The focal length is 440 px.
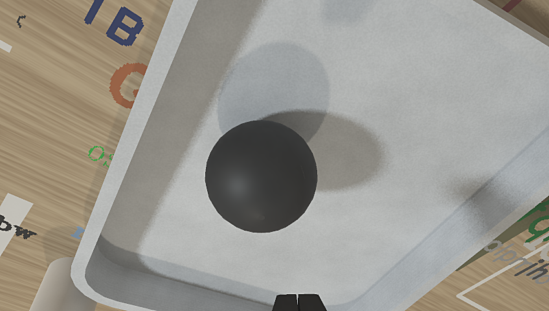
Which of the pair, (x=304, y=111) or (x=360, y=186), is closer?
(x=304, y=111)

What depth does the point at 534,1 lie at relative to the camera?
0.15m

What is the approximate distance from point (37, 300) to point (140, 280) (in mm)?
49

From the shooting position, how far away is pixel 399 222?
221mm

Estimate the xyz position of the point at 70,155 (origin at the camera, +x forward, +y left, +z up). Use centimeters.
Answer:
(19.3, 8.9, 0.0)

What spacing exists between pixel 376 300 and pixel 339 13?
166 mm

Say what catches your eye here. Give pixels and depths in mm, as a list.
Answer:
- cylinder (61, 290): 221 mm
- ball (261, 176): 149 mm
- tray (377, 131): 185 mm

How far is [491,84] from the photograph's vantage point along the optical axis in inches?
6.78

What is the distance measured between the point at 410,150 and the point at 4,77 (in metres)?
0.17

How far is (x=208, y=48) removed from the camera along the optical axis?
6.28 inches

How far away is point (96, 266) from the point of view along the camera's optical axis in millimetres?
223

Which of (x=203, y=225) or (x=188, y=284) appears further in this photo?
(x=188, y=284)

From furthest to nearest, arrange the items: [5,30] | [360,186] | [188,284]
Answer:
[188,284] > [360,186] > [5,30]

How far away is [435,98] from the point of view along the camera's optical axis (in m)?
0.18

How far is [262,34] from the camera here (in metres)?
0.16

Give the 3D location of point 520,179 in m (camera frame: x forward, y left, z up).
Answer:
(0.191, -0.106, -0.010)

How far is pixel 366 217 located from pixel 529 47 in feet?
0.35

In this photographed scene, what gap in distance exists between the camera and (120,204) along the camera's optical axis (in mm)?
208
